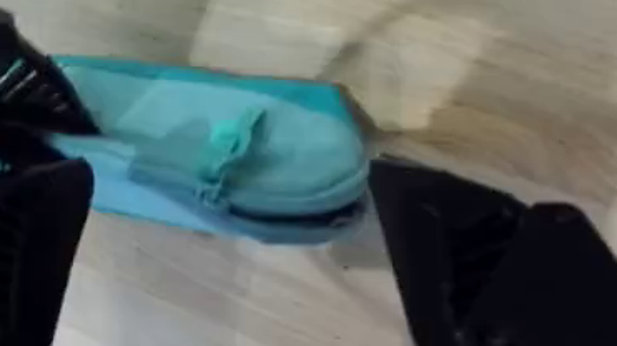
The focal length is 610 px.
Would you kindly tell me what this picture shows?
The picture shows a light blue zippered pouch on a pale wooden surface, with black gripper parts at the sides.
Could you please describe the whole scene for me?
A light blue and teal zippered pouch lies on a pale wooden surface, with its zip partly open at the rounded end. Black gripper parts are visible on the left and right sides of the picture. The image is somewhat blurry, and some shadows fall across the wood.
Check: the bag at column 228, row 157 nearer than 400 millimeters to camera?
yes
From where the camera is, is the point at column 170, row 30 the more distant one compared to the point at column 557, row 235?
yes
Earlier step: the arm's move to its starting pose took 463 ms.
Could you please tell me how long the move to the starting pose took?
The move to the starting pose took 463 ms.
In this picture, how far from the camera is the point at column 125, row 305?
370 millimeters
